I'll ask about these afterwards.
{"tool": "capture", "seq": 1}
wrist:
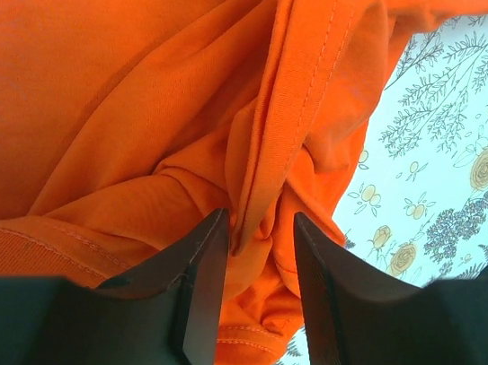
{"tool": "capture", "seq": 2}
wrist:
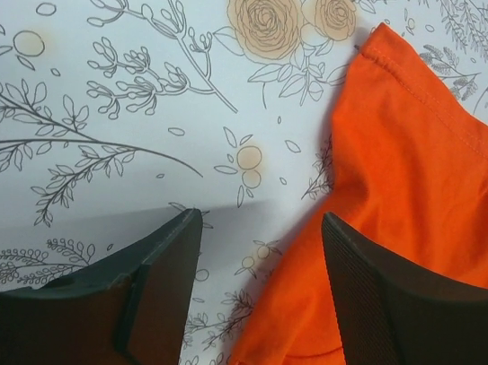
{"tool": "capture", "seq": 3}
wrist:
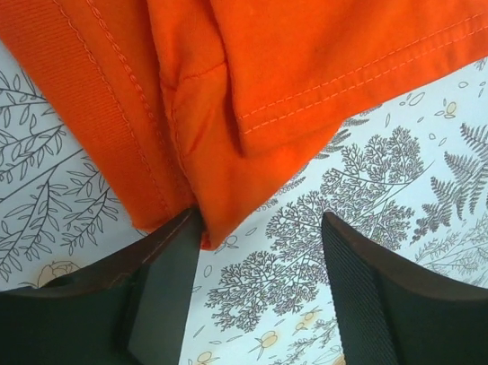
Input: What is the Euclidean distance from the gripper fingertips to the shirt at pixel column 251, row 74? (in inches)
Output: 2.3 inches
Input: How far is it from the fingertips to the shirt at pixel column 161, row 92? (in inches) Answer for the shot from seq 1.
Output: 2.6 inches
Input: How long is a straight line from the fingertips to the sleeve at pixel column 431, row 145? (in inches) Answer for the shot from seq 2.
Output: 5.0 inches
